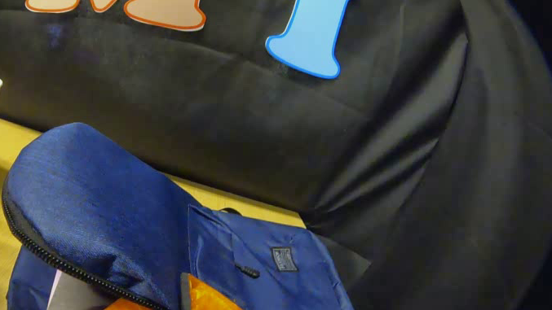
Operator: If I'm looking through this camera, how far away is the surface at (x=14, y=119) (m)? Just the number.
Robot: 0.365
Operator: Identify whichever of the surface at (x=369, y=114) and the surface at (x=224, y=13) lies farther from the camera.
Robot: surface at (x=369, y=114)
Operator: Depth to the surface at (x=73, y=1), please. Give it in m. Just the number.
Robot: 0.302
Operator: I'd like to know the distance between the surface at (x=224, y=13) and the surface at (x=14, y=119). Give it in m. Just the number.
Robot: 0.540
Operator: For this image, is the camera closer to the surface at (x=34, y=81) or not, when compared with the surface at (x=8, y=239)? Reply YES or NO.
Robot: NO.
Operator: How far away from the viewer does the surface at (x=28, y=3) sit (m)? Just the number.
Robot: 0.260
